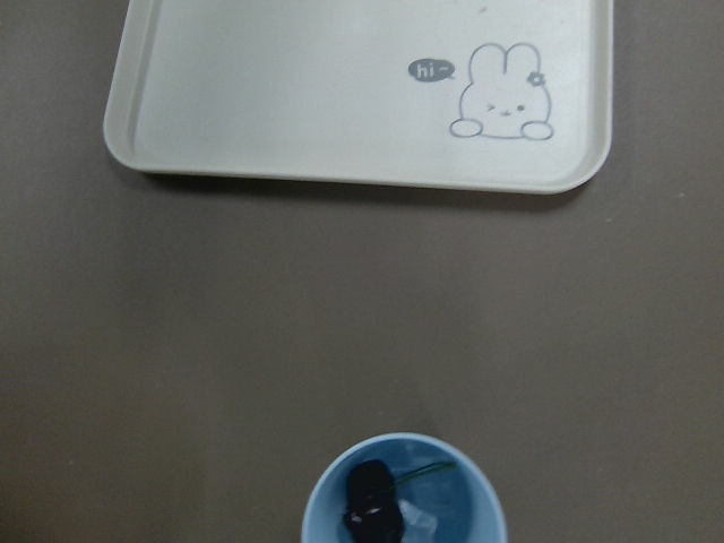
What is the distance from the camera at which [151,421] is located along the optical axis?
0.304 m

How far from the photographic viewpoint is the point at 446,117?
31.8 cm

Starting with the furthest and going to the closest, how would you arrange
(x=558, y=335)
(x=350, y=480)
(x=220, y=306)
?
1. (x=220, y=306)
2. (x=558, y=335)
3. (x=350, y=480)

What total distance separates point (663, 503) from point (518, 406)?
0.274ft

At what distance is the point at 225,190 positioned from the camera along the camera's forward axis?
1.075ft

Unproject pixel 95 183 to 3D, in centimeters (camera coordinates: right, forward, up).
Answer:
(-17.4, 34.0, 5.6)

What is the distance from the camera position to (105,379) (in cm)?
31.2

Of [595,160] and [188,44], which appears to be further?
[188,44]

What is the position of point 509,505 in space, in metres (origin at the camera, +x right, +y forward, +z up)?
(0.076, 0.272, -0.122)

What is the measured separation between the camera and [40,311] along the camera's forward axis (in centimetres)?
32.7

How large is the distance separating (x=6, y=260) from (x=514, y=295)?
1.045 feet

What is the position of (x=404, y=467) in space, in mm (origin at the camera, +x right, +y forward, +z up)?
(21, 267, -101)

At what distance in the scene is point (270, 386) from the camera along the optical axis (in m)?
0.299

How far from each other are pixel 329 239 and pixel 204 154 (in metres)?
0.100

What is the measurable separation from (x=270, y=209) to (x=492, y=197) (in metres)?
0.133

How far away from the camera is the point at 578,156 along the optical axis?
0.302 metres

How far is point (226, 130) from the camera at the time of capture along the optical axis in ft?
1.096

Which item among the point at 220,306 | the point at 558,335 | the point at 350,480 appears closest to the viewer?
the point at 350,480

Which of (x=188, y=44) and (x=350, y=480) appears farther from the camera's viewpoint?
(x=188, y=44)

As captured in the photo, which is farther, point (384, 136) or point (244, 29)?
point (244, 29)

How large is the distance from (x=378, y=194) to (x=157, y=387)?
6.83 inches

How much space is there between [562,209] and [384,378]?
0.460 ft

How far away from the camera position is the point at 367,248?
309 millimetres
